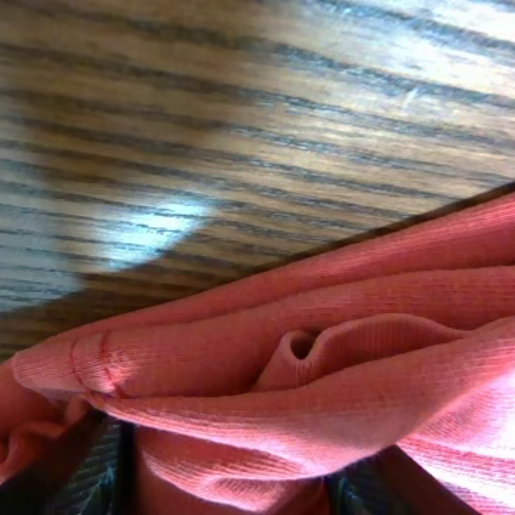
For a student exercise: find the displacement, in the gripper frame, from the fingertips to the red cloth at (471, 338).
Right by 1.4in, then up by 1.3in, then back by 0.7in.

